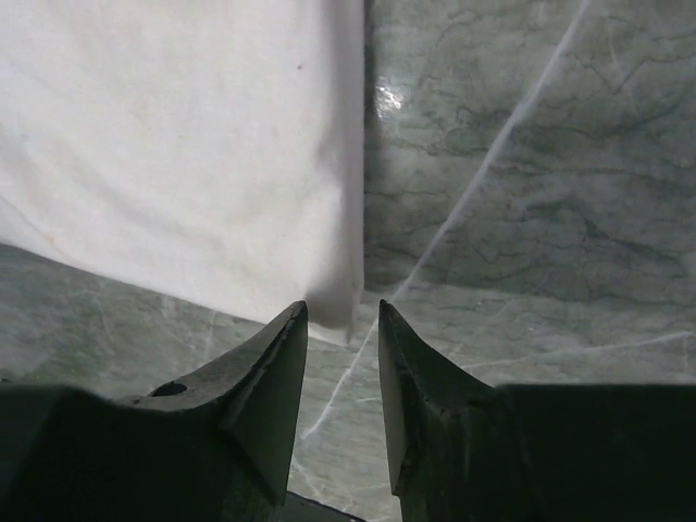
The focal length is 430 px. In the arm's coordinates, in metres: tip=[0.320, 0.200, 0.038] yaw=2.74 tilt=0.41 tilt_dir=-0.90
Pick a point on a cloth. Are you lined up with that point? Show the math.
Cloth: pixel (182, 135)
Going straight down, the gripper lands at: (341, 311)
Error right in the picture ≈ -0.051 m
Error up in the picture ≈ 0.056 m
Picture right, in the arm's axes = (cos(yaw), sin(yaw)) = (cos(2.74), sin(2.74)) = (-0.920, 0.391)
Picture up, in the arm's axes = (-sin(yaw), cos(yaw)) = (-0.391, -0.920)
Move = error right × picture right + error up × picture up = -0.051 × (-0.920, 0.391) + 0.056 × (-0.391, -0.920) = (0.025, -0.071) m
Goal = tip + move = (0.320, 0.200) + (0.025, -0.071) = (0.345, 0.129) m
Distance to move = √(0.025² + (-0.071)²) = 0.075 m
Lined up (within 0.02 m)? 0.075 ≥ 0.02, so no
